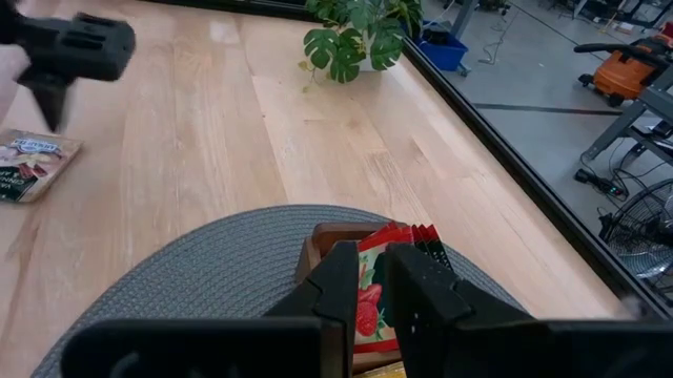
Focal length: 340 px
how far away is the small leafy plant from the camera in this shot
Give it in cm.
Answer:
47
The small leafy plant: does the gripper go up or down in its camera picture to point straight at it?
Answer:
up
